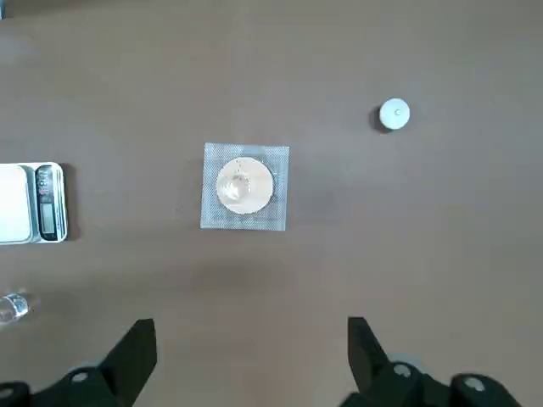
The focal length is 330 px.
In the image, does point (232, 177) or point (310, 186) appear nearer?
point (232, 177)

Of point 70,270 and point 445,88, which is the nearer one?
point 445,88

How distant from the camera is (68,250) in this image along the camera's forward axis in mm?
624

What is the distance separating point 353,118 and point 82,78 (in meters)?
0.503

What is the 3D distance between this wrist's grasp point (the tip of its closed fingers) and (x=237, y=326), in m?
0.502

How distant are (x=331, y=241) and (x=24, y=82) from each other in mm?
641

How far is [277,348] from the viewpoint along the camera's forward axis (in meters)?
0.622

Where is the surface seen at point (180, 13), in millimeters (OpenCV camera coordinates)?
(-167, -347, 590)

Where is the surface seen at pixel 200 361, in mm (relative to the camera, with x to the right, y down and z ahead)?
(-138, 302, 629)

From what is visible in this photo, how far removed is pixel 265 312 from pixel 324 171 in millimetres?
286

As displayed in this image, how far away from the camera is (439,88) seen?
583mm

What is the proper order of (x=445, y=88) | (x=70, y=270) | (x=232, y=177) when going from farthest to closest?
1. (x=70, y=270)
2. (x=445, y=88)
3. (x=232, y=177)

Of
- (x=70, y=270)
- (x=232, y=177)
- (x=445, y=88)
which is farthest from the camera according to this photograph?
(x=70, y=270)

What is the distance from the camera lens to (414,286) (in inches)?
23.88

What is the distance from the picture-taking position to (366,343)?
116 millimetres

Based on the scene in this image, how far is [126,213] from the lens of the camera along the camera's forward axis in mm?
615

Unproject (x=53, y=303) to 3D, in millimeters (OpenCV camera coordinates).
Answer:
(-426, 191, 632)

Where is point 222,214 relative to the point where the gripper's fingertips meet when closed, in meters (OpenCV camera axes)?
(-0.065, -0.041, 0.333)

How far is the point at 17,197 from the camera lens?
0.585 m

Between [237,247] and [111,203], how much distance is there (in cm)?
25.1

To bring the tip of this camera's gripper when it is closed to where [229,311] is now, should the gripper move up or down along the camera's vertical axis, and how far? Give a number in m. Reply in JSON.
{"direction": "down", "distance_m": 0.148}

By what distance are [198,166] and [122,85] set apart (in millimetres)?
206

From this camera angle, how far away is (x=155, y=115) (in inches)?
23.71

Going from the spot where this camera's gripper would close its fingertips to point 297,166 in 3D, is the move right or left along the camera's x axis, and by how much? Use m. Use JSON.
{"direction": "right", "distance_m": 0.054}

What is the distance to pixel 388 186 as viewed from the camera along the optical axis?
1.957ft

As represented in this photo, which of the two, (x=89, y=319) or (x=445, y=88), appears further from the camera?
(x=89, y=319)

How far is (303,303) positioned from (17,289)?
553 millimetres
